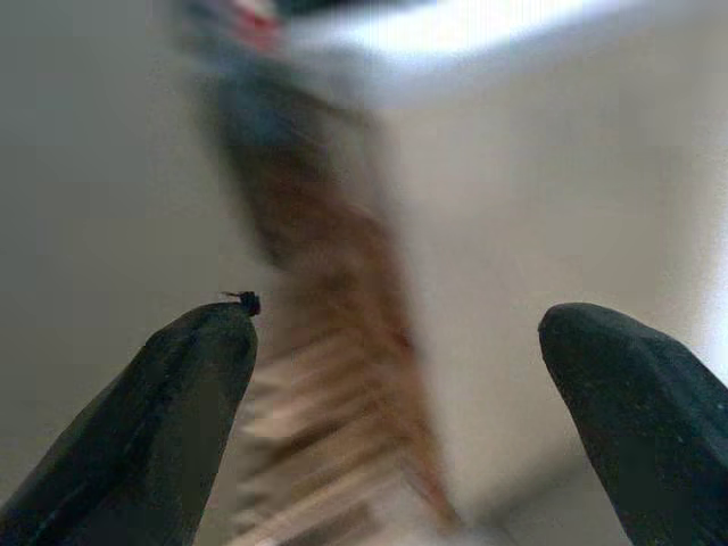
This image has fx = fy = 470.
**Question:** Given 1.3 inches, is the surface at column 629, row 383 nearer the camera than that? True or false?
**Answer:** false

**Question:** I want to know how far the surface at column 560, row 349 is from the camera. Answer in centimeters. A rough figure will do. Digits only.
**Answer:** 9

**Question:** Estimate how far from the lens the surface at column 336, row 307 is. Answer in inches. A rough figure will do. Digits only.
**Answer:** 28

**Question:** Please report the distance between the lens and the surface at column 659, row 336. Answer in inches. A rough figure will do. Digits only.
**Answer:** 3

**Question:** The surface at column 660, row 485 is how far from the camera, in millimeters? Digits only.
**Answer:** 66

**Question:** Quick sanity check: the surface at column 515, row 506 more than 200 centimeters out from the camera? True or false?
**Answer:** false

